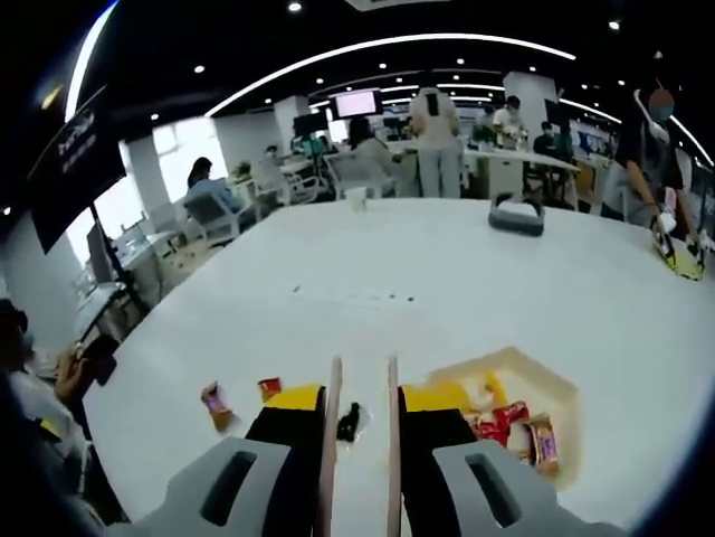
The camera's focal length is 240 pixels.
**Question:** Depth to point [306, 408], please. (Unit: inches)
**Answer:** 3.2

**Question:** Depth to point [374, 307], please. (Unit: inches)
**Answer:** 8.0

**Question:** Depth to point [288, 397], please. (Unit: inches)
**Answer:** 3.5

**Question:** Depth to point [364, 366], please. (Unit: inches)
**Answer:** 6.8

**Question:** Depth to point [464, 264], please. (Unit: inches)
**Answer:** 9.6

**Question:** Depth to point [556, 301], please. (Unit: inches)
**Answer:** 9.4

